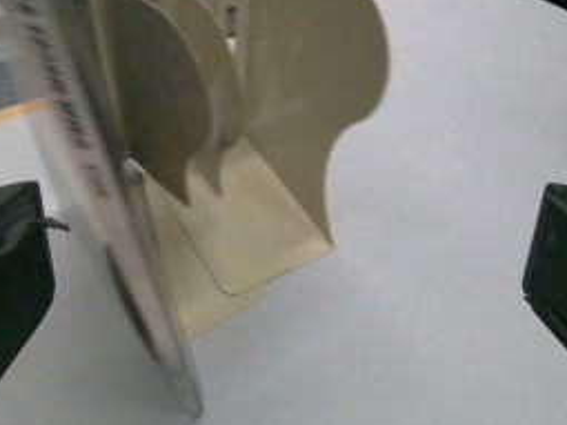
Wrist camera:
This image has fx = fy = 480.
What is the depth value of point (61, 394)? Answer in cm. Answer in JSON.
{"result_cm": 26.1}

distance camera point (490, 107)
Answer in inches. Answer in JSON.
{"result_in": 18.5}

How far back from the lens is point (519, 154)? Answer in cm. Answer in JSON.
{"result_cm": 42.9}

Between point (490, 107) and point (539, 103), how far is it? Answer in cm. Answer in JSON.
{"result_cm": 5.5}

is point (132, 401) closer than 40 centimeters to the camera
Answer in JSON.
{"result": true}

